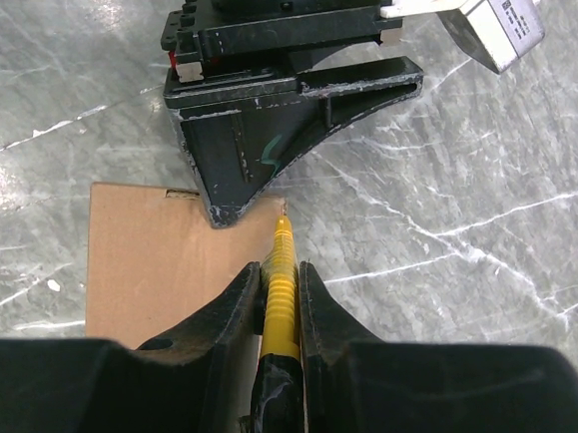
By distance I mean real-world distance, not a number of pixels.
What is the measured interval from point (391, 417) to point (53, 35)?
0.281 metres

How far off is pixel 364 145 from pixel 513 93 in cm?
16.2

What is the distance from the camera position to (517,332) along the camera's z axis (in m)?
0.371

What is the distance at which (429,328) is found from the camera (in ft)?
1.105

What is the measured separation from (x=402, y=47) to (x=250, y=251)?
21.3 cm

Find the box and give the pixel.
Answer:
(156, 265)

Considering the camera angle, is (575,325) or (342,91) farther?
(575,325)

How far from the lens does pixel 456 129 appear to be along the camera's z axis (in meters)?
0.334

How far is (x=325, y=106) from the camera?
16.3cm

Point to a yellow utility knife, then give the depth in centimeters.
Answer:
[282,255], 14.7 centimeters

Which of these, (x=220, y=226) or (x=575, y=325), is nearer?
(x=220, y=226)

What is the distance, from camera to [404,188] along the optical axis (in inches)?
12.61

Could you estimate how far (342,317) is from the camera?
91 millimetres

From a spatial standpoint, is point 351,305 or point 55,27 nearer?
point 55,27

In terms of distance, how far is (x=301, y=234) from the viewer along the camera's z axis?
29.3 cm

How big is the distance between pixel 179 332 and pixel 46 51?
0.229 m

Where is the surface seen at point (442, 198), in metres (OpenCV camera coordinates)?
(0.131, -0.016, 0.333)

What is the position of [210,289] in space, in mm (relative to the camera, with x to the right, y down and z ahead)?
(-42, 40, 211)

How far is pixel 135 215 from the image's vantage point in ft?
0.648
